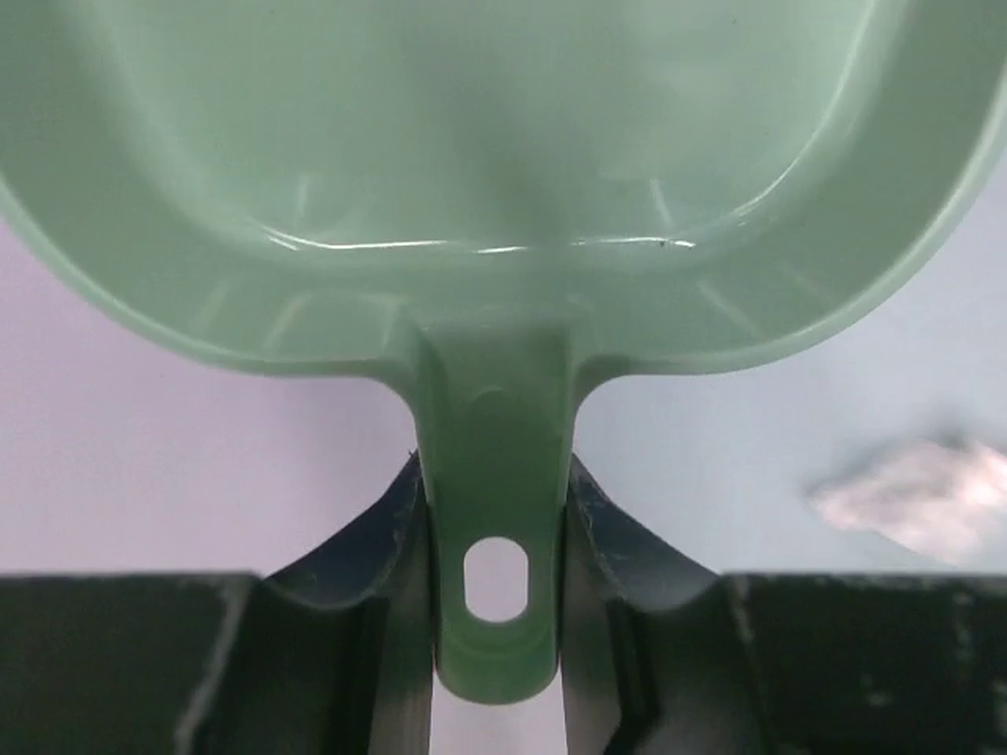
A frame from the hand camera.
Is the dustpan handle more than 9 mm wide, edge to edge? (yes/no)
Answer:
yes
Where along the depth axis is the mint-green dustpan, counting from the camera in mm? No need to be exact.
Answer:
112
